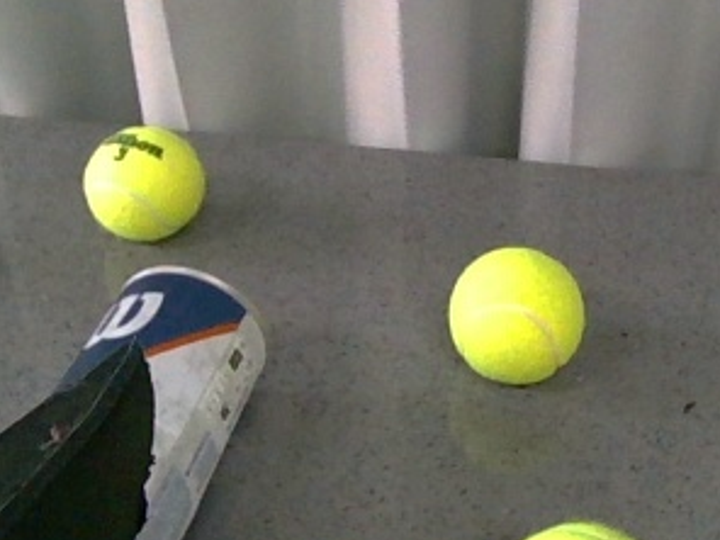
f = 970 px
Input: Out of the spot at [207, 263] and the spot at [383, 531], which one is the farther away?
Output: spot at [207, 263]
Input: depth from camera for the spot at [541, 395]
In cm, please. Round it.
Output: 49
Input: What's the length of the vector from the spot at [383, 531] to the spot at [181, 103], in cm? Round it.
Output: 39
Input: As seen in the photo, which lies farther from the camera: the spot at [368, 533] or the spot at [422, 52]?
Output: spot at [422, 52]
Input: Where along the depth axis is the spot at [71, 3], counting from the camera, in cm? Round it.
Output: 72
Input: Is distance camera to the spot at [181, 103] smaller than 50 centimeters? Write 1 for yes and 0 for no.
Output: 0
